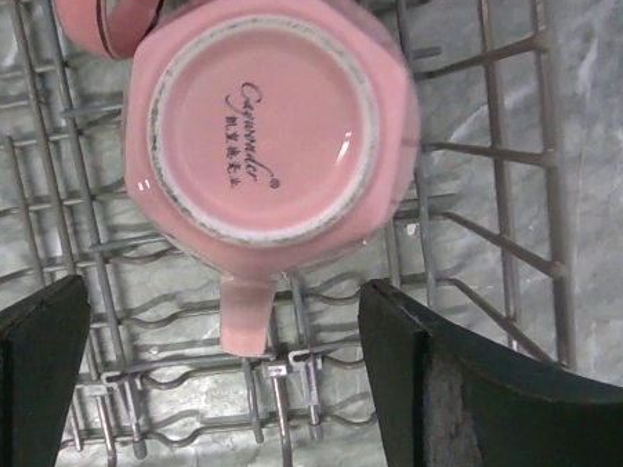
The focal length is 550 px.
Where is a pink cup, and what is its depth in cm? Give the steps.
Pixel: (271, 137)
Opposite edges: (154, 222), (405, 68)
Apparent size = √((405 - 154)² + (222 - 68)²) = 294 px
True size ≈ 6.1 cm
Distance = focal length × true size / apparent size = 550 × 6.1 / 294 = 11.4 cm
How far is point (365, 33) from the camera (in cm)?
10.9
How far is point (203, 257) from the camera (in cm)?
12.2
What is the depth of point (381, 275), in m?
0.239
